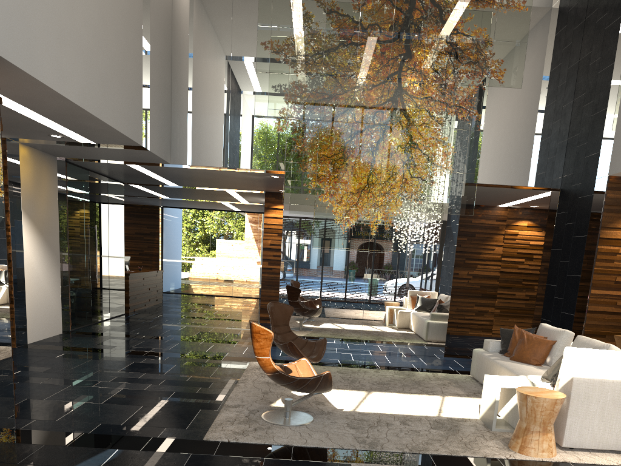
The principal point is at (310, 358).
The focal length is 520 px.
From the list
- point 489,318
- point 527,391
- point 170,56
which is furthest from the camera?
point 489,318

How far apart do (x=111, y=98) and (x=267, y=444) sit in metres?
4.28

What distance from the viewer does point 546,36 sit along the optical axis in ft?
25.6

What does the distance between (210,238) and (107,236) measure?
23.5 ft

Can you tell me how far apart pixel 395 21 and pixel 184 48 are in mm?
3176

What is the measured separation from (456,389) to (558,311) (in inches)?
108

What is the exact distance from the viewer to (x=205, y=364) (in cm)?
705

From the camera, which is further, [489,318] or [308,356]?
[489,318]

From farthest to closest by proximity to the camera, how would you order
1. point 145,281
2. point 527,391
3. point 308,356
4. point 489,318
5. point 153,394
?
point 145,281, point 489,318, point 308,356, point 153,394, point 527,391

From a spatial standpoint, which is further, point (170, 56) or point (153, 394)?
point (170, 56)

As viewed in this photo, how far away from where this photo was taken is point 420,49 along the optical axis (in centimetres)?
701

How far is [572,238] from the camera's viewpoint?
773 cm

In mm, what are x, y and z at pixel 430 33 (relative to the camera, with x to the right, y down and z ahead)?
(1606, -4343, 6978)

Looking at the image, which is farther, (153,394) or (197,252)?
(197,252)

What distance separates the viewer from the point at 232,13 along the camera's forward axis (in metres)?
7.79

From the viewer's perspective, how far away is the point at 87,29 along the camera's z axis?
201 inches

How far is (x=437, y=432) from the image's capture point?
4.79 m

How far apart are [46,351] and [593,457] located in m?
6.76

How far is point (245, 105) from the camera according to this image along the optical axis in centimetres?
803

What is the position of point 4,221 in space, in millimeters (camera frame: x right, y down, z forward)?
(-2303, -1030, 3937)

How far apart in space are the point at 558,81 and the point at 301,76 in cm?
398

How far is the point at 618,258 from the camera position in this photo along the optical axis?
23.2ft

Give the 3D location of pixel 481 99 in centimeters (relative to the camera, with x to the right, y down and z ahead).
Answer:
(233, -353, 713)
